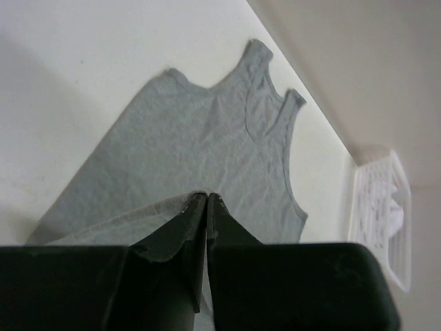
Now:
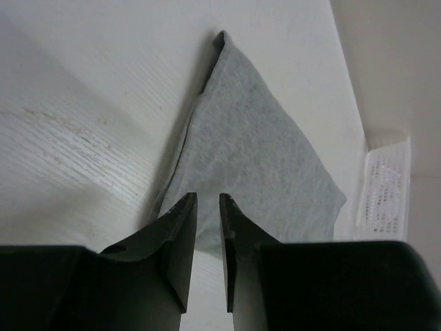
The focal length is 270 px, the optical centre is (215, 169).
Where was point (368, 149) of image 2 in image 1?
[357, 165]
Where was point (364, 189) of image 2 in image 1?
[359, 206]
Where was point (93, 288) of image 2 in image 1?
on the gripper
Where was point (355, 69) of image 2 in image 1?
[322, 95]
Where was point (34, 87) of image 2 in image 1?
out of view
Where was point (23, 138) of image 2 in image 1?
out of view
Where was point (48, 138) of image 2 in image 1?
out of view
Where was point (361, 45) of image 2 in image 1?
[320, 75]
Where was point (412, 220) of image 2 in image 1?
[421, 233]
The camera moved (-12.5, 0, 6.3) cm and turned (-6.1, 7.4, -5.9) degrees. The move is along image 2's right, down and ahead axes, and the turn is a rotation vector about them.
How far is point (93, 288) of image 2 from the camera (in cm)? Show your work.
Match in image 1: it moves with the camera, so can't triangulate
Depth by eye ≈ 3.5 cm
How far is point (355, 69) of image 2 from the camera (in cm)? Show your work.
Match in image 1: (322, 95)
Lens distortion: small
Corrected for the turn = (322, 95) rotated by (6.1, -7.4, 5.9) degrees = (295, 77)
Shift in x = 295 - 355 = -60 px
Pixels from centre = 295 - 215 = 80 px
Depth = (focal length × move right - pixels from centre × move ahead) / shift = (270 × (-12.5) - 80 × 6.3) / (-60) = (-3375 - 504) / (-60) = -3879 / (-60) = 64.7 cm
